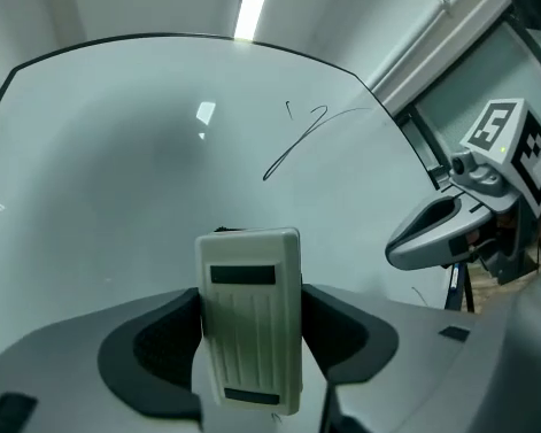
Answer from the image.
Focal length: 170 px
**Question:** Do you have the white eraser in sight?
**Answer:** yes

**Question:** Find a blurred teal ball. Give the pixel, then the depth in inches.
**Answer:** no blurred teal ball visible

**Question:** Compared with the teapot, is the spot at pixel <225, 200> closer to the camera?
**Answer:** no teapot in view

